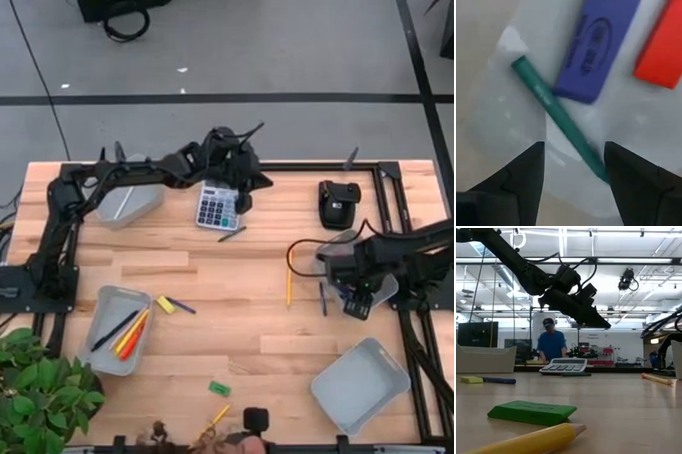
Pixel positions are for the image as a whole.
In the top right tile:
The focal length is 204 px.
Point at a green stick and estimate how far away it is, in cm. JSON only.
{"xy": [557, 116], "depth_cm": 10.6}
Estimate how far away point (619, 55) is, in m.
0.095
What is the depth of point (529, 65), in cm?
9.7
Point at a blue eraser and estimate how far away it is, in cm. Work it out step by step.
Position in the image: (598, 53)
Edge pixels: (572, 37), (616, 55)
Span in pixels = sqrt((616 - 572)**2 + (55 - 37)**2) = 48 px
True span ~ 2.1 cm
Depth = focal length * true span / span in pixels = 204 * 2.1 / 48 = 8.9 cm
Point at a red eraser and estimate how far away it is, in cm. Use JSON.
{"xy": [676, 41], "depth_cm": 8.8}
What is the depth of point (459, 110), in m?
0.111
